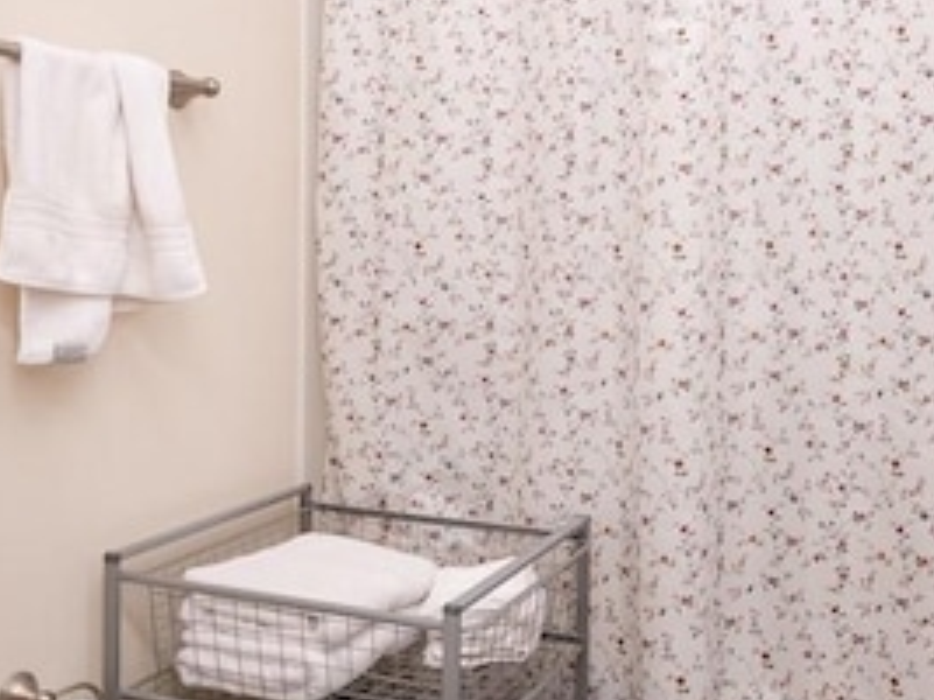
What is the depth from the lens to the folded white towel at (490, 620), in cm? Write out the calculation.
Edge pixels: (417, 611), (547, 610)
Physical size parallel to the image plane: about 17.9 cm
Size in the image = sqrt((547 - 417)^2 + (611 - 610)^2) = 130 px
Focal length: about 1050 px
Distance = focal length * physical size / size in the image = 1050 * 17.9 / 130 = 144.6 cm
